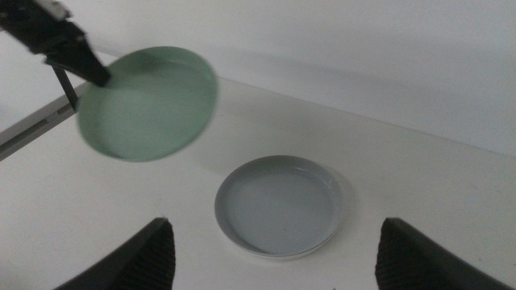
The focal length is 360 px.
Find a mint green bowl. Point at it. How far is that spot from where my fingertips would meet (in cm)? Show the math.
Where the fingertips would meet: pixel (275, 245), depth: about 11.9 cm
Mint green bowl: pixel (146, 113), depth: about 47.2 cm
Forward = object depth - fingertip depth = 47.2 - 11.9 = 35.3 cm
Right of the fingertips: about -14.5 cm
Down from the fingertips: about -7.5 cm
Distance = sqrt(forward^2 + right^2 + down^2) = sqrt(35.3^2 + (-14.5)^2 + (-7.5)^2) = 38.9 cm
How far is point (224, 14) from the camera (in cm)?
73.5
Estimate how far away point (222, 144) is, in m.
0.66
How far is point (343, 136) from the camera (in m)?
0.64
